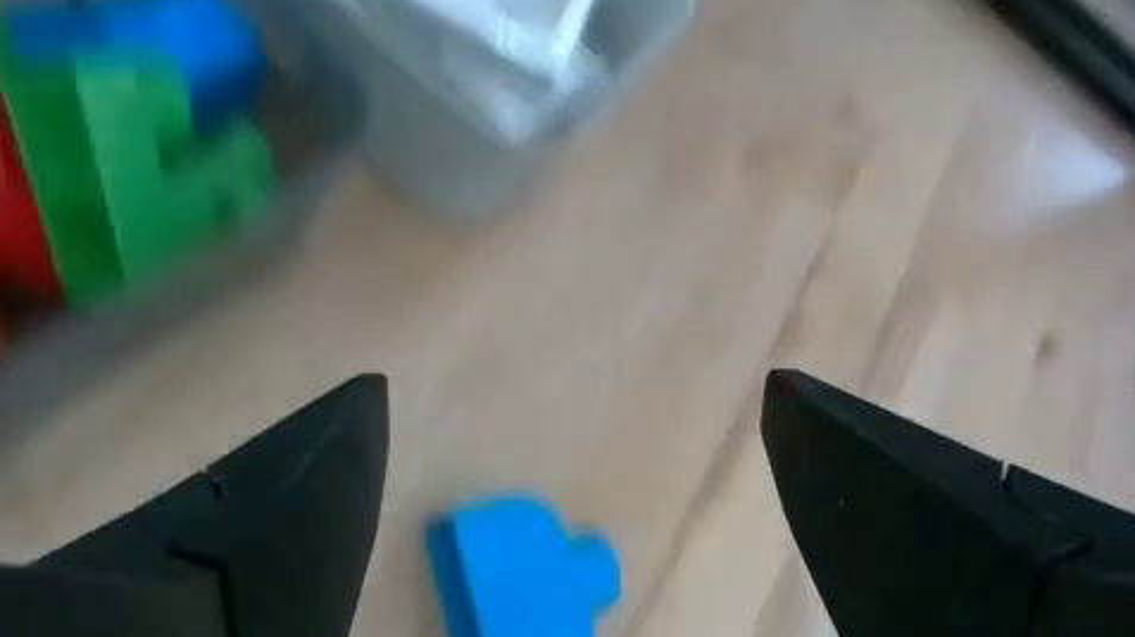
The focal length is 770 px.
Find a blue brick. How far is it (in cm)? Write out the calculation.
Pixel: (519, 585)
Opposite edges: (436, 588), (619, 588)
Size in the image = 619 - 436 = 183 px
Physical size ≈ 6.2 cm
Distance = focal length · physical size / size in the image = 770 · 6.2 / 183 = 26.1 cm
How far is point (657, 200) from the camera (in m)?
0.378
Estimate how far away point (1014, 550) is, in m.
0.060
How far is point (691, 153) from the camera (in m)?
0.399
